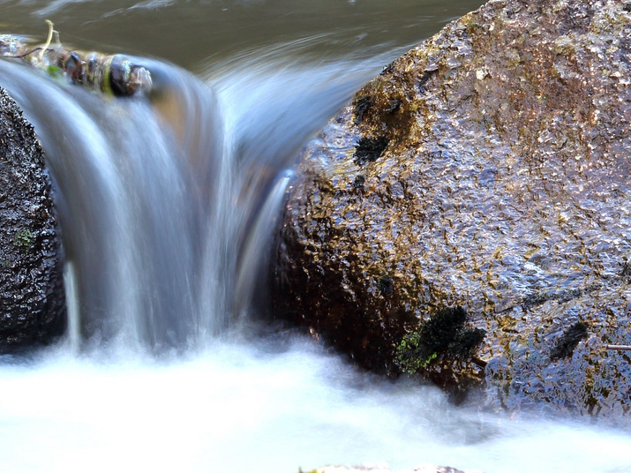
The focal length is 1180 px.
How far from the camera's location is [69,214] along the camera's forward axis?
174 inches

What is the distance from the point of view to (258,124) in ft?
16.2

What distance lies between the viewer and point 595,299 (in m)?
3.75

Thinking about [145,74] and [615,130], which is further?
[145,74]

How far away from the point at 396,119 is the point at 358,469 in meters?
2.34

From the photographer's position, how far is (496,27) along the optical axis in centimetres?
426

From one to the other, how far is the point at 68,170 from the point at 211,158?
2.06 ft

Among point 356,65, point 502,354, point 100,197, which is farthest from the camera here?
point 356,65

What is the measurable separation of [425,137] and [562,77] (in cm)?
51

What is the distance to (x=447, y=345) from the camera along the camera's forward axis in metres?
3.83

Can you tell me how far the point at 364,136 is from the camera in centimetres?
431

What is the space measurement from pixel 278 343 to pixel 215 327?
1.07 ft

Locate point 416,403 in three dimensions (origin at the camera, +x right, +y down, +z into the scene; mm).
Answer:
(319, 534, 3874)

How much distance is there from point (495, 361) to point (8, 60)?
102 inches

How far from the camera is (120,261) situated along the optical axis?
457 cm

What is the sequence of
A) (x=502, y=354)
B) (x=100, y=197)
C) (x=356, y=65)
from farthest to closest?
1. (x=356, y=65)
2. (x=100, y=197)
3. (x=502, y=354)

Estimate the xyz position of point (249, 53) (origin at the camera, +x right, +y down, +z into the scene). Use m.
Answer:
(-0.32, -0.87, 5.57)

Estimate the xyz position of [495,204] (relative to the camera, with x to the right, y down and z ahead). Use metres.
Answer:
(0.59, -0.11, 3.97)

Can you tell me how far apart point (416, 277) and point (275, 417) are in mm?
694

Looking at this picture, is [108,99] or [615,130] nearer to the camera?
[615,130]

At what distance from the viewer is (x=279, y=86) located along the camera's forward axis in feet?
17.2

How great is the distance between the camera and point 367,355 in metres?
4.00

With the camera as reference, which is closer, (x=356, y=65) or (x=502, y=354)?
(x=502, y=354)
